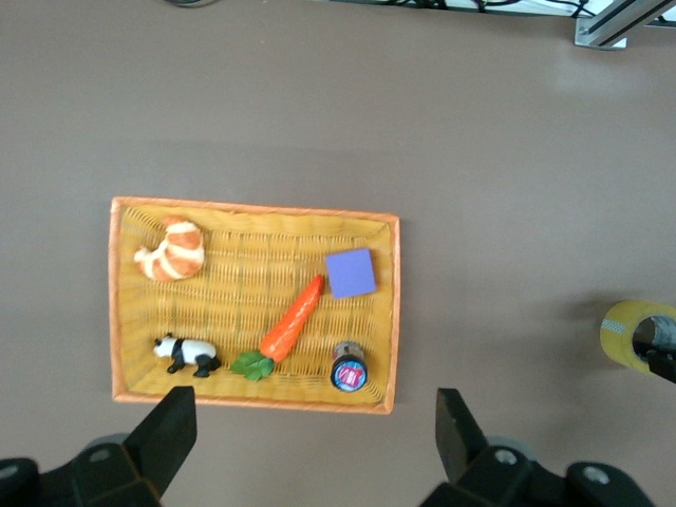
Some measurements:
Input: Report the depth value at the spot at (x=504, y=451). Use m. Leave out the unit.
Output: 0.106
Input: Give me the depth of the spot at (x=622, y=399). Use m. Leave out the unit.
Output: 0.661
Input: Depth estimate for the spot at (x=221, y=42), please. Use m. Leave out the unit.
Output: 0.607
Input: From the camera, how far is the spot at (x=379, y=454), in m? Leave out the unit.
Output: 0.647
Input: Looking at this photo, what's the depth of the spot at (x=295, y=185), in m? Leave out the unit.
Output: 0.622
